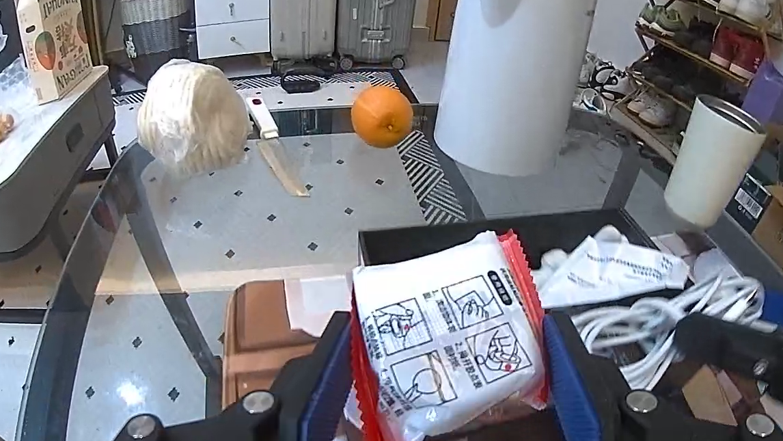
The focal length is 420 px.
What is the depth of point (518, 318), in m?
0.11
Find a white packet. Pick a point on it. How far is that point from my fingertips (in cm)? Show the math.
Where the fingertips would meet: pixel (452, 320), depth ≈ 13.1 cm
White packet: pixel (448, 335), depth ≈ 10.3 cm
Ahead = object depth - fingertip depth = 10.3 - 13.1 = -2.8 cm
Right of the fingertips ≈ -0.1 cm
Down from the fingertips ≈ -0.3 cm
Distance = √(ahead² + right² + down²) = √((-2.8)² + (-0.1)² + (-0.3)²) = 2.8 cm
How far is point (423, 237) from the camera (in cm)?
22.5
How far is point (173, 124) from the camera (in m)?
0.30
